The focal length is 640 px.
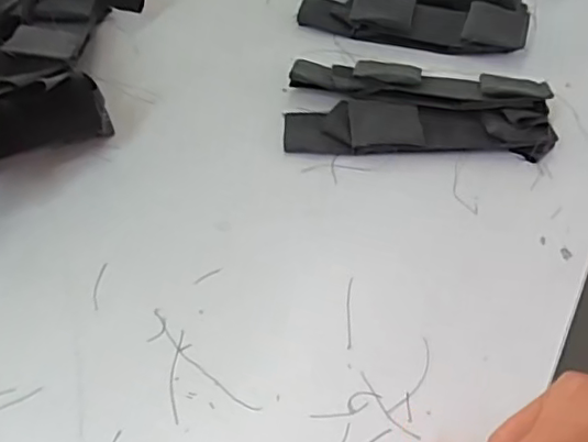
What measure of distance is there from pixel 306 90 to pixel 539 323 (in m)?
0.25

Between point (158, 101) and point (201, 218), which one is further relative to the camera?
point (158, 101)

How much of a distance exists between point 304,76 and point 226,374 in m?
0.25

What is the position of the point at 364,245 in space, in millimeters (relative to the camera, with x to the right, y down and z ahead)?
(47, 17, 430)

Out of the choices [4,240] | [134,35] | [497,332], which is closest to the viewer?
[497,332]

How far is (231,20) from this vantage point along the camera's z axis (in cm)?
60.0

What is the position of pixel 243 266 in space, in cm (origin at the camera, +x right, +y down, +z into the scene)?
(-3.3, 3.0, 41.5)

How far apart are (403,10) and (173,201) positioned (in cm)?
27.1

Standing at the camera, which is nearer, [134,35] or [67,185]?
[67,185]

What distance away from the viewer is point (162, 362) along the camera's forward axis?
0.38 m

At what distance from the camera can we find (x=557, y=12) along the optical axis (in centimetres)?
58.9

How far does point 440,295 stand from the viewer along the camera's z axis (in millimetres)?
411

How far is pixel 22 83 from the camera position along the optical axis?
0.43 meters

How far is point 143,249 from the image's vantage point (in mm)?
427

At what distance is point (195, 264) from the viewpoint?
16.44 inches

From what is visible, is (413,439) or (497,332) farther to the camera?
(497,332)

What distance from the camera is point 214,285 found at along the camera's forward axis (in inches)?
15.95

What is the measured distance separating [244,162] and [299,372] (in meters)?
0.18

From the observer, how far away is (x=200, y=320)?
39.1cm

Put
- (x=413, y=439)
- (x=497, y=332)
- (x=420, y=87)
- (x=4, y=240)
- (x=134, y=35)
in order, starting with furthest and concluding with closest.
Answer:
(x=134, y=35) > (x=420, y=87) > (x=4, y=240) > (x=497, y=332) > (x=413, y=439)

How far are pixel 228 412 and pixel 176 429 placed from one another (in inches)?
1.15

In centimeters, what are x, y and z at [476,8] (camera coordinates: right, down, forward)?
(15.8, -18.4, 55.4)

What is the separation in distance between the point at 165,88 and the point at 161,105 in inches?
0.82
